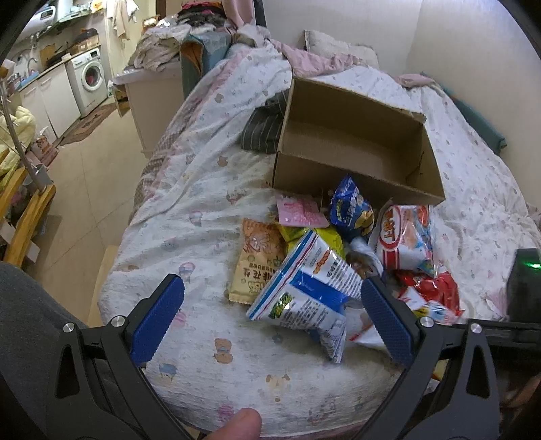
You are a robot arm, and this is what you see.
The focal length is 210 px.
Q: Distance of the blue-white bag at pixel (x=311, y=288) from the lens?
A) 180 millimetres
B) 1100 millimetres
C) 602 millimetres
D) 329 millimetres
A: A
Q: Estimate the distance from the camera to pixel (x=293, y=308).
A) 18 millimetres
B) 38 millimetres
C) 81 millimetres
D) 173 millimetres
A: D
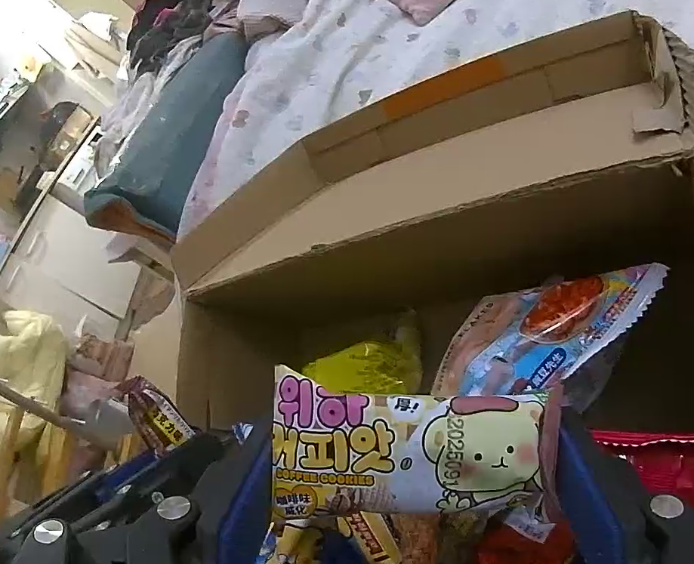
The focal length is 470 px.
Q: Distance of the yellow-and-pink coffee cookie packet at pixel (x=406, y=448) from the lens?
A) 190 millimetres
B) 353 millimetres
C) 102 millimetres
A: C
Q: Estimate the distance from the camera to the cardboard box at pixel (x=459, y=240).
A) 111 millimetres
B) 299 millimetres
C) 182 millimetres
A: C
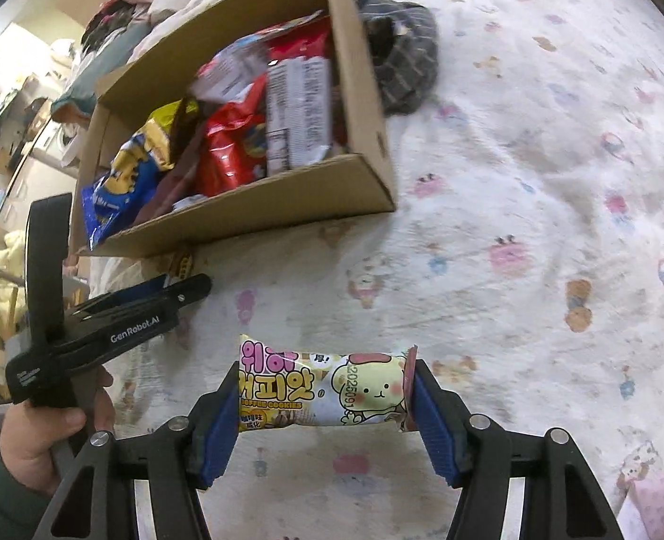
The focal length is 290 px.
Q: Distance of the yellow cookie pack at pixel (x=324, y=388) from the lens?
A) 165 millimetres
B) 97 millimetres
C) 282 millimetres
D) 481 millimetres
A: B
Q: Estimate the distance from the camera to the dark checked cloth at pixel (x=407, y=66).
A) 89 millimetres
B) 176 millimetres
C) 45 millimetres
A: B
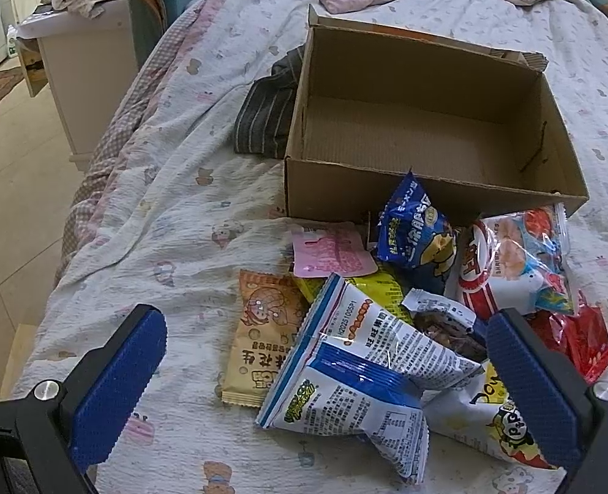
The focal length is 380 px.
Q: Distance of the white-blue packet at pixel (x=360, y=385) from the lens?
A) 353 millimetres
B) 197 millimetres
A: B
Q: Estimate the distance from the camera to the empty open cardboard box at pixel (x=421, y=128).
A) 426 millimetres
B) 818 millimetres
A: A
